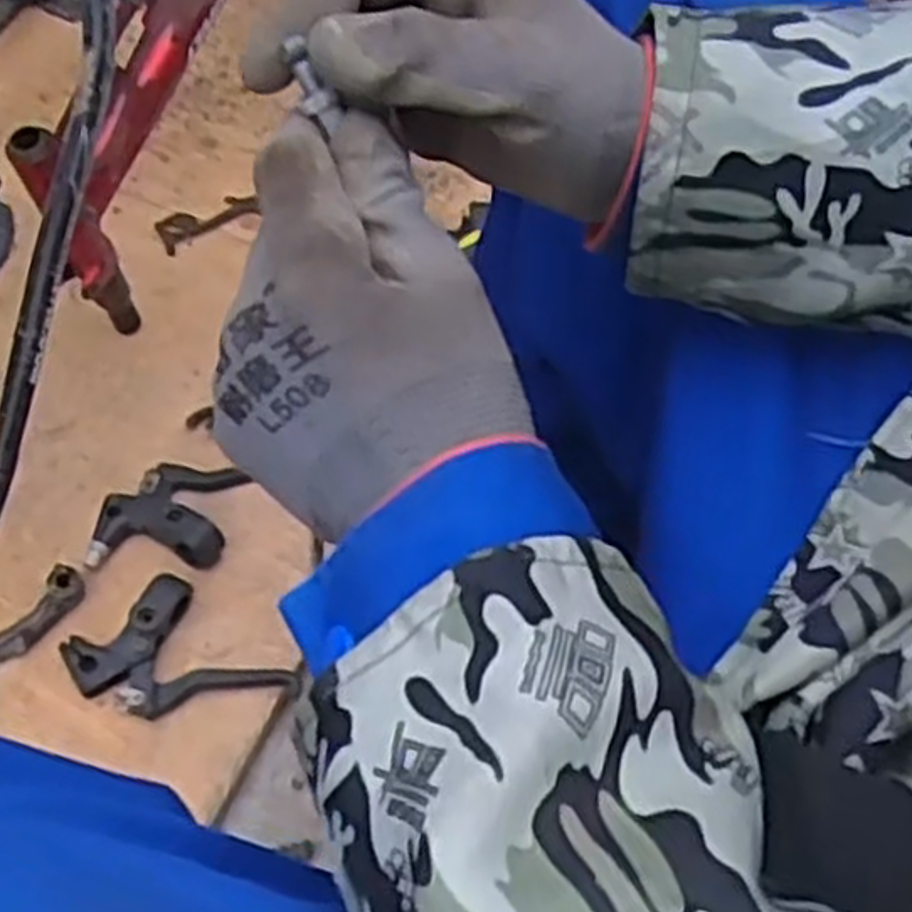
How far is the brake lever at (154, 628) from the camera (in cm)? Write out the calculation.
Edge pixels: (60, 645), (296, 677)
Real span ≈ 15.1 cm
Apparent span = √((296 − 60)² + (677 − 645)²) = 238 px
Focal length ≈ 1160 px
Distance from the camera = focal length × real span ÷ apparent span = 1160 × 15.1 ÷ 238 = 73.6 cm
